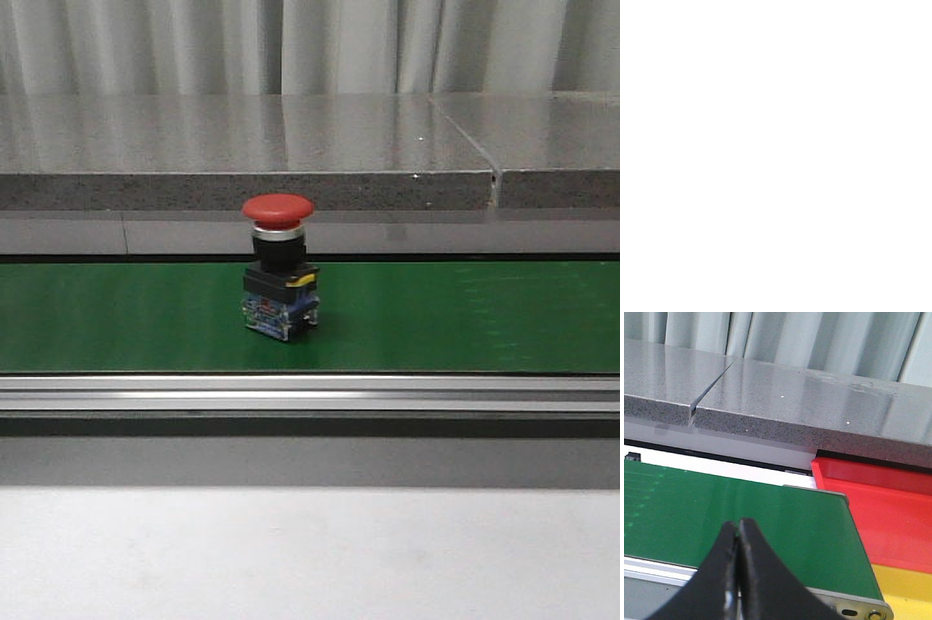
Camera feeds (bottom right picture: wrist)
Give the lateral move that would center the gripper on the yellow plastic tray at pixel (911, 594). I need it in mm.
Right: 177 mm
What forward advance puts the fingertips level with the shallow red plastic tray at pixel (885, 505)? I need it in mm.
331 mm
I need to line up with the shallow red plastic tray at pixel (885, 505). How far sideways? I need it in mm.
Right: 229 mm
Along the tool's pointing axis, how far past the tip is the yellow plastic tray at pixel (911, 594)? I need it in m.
0.15 m
